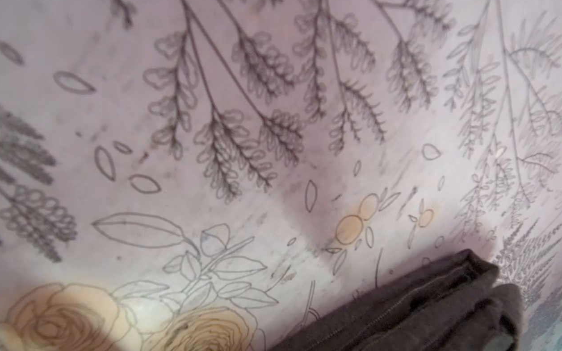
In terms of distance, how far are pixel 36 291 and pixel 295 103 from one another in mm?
71

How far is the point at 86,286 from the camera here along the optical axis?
0.07 meters

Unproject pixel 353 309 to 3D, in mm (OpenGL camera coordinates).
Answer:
(30, -54, -123)

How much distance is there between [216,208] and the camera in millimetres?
76

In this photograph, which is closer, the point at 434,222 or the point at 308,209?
the point at 308,209

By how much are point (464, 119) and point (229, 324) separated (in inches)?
4.17

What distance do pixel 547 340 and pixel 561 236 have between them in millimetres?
273

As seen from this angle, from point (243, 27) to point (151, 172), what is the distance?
3.4 cm

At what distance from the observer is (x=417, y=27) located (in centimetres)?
8.9

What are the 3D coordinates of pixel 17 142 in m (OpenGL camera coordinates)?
(-0.046, 0.005, -0.051)

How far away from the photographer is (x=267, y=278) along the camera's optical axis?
93 millimetres

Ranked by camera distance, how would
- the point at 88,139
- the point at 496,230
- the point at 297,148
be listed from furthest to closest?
the point at 496,230 → the point at 297,148 → the point at 88,139

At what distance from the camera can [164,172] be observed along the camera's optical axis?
0.216 ft

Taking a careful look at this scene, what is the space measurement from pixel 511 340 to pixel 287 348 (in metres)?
0.12

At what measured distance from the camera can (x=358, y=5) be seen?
0.08 meters

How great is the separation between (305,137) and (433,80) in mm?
46

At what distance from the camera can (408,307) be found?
13.3 centimetres

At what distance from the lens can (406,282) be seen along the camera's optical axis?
13.6 centimetres

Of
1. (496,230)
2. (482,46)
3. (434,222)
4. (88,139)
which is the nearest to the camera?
(88,139)

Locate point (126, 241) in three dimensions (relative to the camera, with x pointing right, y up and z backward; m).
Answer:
(-0.036, -0.015, -0.066)

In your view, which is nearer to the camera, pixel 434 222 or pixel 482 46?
pixel 482 46

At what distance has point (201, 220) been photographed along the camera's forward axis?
0.07 meters

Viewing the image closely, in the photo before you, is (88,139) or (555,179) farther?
(555,179)
